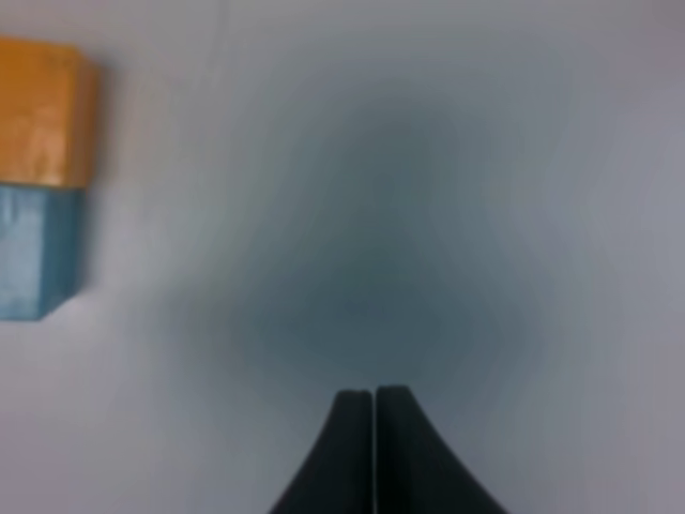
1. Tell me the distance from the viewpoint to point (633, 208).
Point (633, 208) sits about 259 mm away.
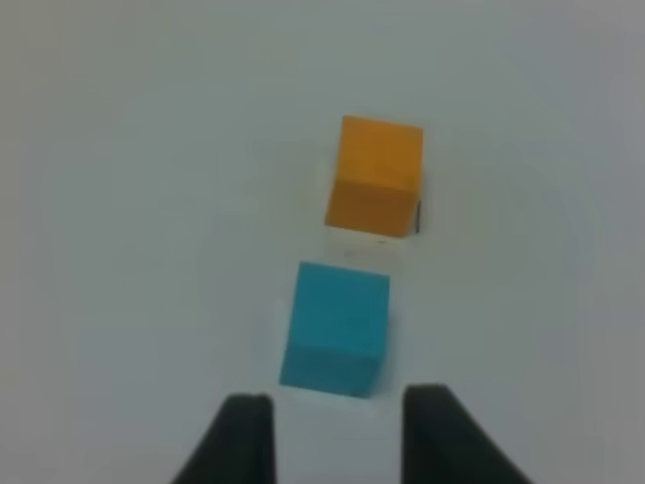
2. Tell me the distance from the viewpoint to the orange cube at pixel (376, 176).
The orange cube at pixel (376, 176) sits about 409 mm away.
